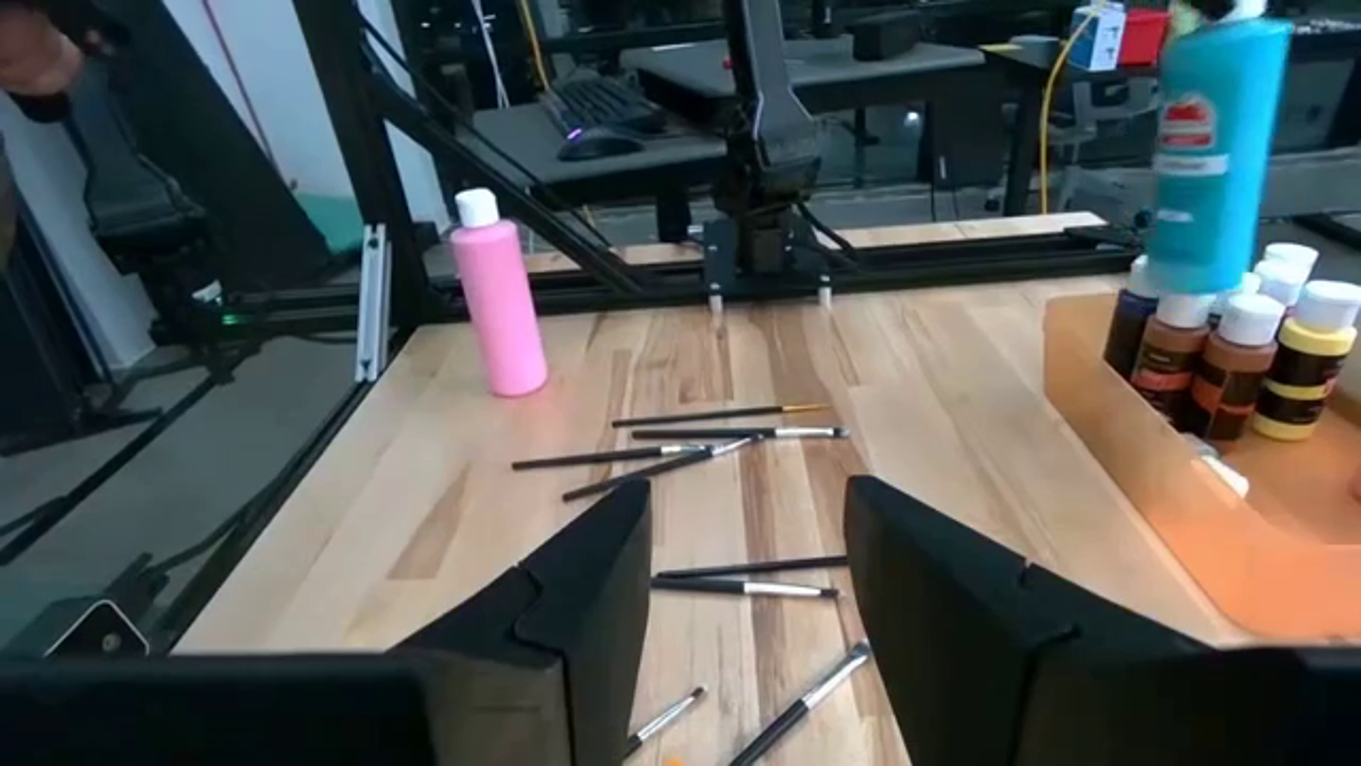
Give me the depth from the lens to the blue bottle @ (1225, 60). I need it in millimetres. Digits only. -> 330
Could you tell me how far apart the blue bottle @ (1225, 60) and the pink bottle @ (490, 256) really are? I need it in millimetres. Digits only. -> 449
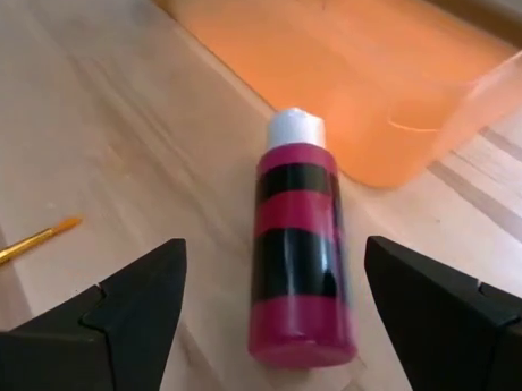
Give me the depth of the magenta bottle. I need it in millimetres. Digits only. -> 97
